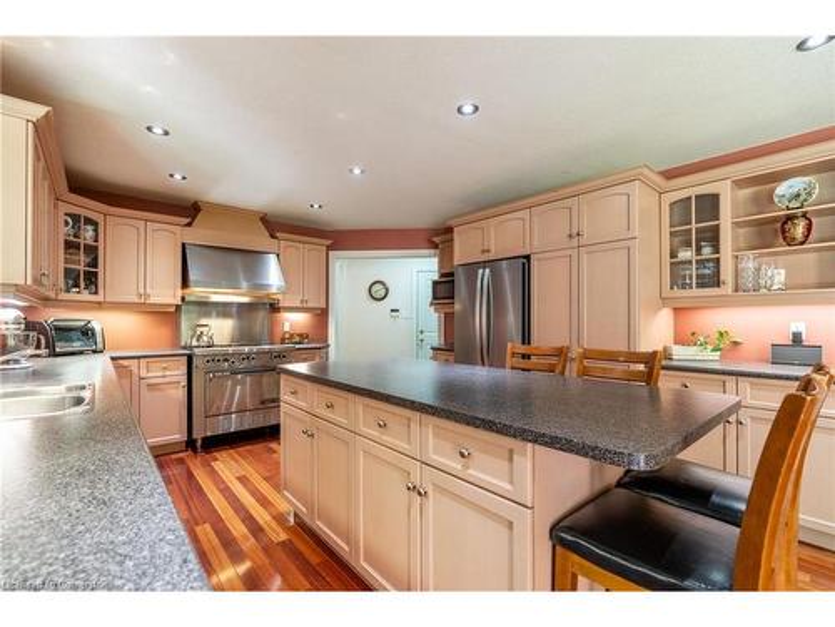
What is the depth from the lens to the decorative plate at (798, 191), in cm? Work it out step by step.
Edge pixels: (773, 192), (818, 192)
Physical span across the line of sight ≈ 28.6 cm
Apparent span = 818 - 773 = 45 px
Focal length ≈ 380 px
Distance from the camera = focal length * physical span / apparent span = 380 * 28.6 / 45 = 241.5 cm
